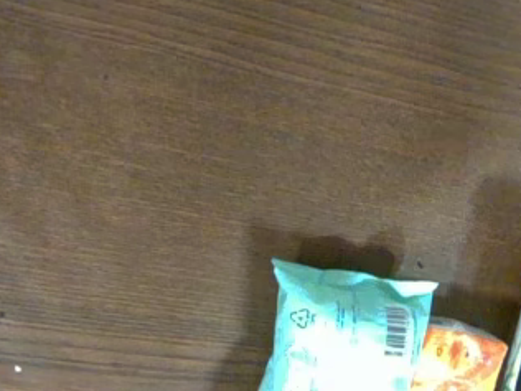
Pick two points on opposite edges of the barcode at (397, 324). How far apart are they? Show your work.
True size ≈ 2.2 cm
Endpoints: (397, 307), (397, 355)
Size in the image = 355 - 307 = 48 px
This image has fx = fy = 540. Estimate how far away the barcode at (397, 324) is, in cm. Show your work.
Depth = focal length · true size / size in the image = 540 · 2.2 / 48 = 24.8 cm
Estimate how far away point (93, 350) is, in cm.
26.9
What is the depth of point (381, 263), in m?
0.282
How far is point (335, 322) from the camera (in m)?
0.245
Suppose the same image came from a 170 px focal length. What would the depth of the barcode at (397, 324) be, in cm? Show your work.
Depth = focal length · true size / size in the image = 170 · 2.2 / 48 = 7.8 cm
